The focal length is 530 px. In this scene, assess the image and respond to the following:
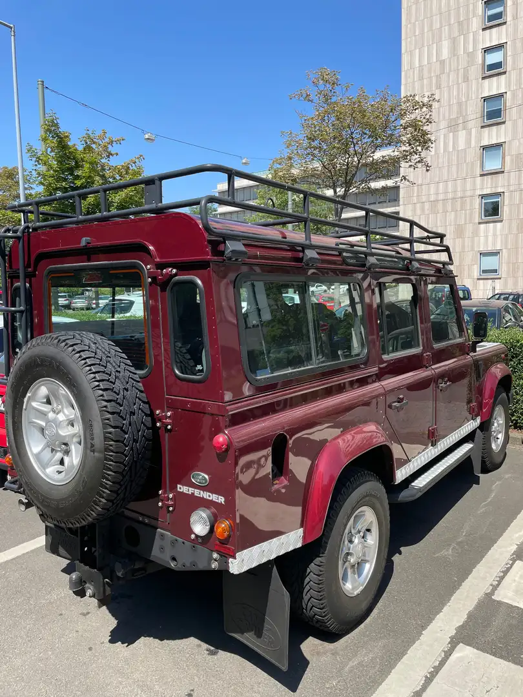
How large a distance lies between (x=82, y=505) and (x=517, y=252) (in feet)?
109

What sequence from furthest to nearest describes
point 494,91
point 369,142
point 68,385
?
point 494,91 > point 369,142 > point 68,385

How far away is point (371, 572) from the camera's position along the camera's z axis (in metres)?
3.29

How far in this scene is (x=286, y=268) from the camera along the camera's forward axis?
115 inches

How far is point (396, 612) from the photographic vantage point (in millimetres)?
3352

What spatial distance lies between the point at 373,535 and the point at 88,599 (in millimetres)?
1948

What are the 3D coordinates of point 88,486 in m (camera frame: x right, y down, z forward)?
(-0.80, 0.63, 2.42)

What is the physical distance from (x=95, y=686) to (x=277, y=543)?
124 cm

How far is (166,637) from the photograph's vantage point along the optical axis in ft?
10.3

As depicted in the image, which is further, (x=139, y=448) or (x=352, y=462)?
(x=352, y=462)

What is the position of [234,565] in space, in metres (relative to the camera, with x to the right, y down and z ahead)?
(-0.12, 0.98, 2.39)

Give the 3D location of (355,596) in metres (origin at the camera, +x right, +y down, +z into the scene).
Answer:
(0.56, 1.48, 3.14)

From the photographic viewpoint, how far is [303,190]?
117 inches

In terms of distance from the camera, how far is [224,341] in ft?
8.08

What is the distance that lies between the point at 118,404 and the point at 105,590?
45.0 inches

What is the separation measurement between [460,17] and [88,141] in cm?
2830

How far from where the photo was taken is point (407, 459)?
12.6ft

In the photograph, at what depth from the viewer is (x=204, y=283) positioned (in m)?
2.46

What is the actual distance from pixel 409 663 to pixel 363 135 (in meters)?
13.8

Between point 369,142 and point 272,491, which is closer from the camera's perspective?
point 272,491

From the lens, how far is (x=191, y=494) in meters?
2.55

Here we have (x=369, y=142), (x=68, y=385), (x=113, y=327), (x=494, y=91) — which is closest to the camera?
(x=68, y=385)
